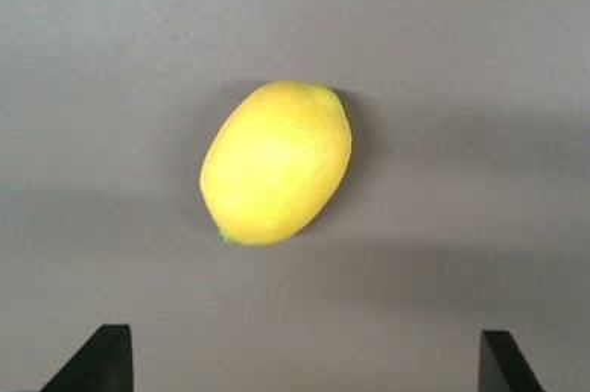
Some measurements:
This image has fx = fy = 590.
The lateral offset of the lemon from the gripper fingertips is 2.0 centimetres to the left.
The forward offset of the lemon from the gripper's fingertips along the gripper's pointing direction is 10.5 centimetres.
